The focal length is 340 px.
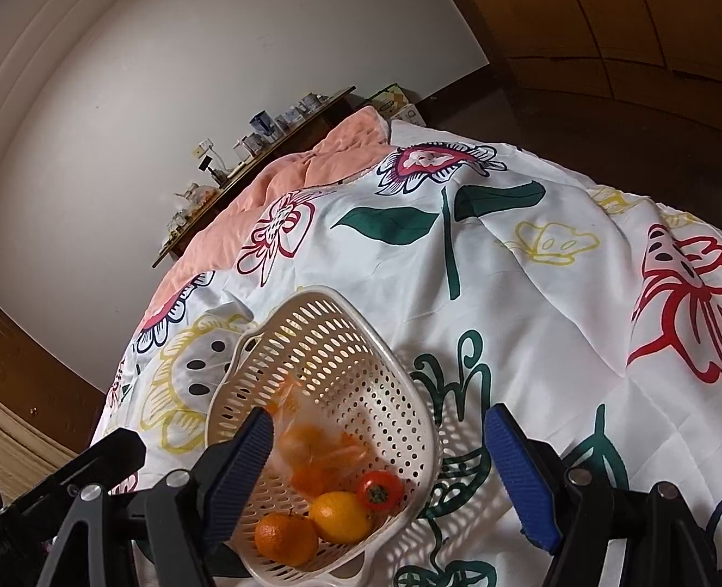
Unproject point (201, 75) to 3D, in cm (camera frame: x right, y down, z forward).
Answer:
(-129.2, -176.6, 203.7)

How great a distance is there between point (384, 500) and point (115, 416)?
374 millimetres

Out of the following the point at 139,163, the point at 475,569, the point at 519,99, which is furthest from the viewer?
the point at 139,163

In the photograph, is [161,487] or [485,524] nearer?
[161,487]

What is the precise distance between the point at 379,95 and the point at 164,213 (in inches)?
81.58

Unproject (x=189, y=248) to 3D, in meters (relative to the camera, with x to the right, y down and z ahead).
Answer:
(-0.589, -0.162, 1.036)

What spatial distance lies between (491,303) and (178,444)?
0.262 meters

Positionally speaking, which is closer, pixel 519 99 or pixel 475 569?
pixel 475 569

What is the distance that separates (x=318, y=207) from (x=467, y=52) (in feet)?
10.225

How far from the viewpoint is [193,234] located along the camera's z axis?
234.4cm

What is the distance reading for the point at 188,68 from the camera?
196.9 centimetres

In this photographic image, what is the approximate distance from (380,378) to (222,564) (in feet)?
0.564

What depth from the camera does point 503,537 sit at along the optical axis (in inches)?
4.30

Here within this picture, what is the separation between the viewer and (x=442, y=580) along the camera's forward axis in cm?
12.2

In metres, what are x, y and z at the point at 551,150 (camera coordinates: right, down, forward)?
(0.931, -0.737, 1.368)

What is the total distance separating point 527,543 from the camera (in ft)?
0.333

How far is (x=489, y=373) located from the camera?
17.4cm

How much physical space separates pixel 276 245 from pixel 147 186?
2.692 meters

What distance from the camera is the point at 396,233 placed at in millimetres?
334

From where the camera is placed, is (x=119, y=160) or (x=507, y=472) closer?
(x=507, y=472)

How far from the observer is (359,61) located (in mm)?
2319

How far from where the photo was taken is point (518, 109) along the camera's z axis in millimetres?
1886

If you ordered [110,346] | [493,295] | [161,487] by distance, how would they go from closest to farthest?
1. [161,487]
2. [493,295]
3. [110,346]
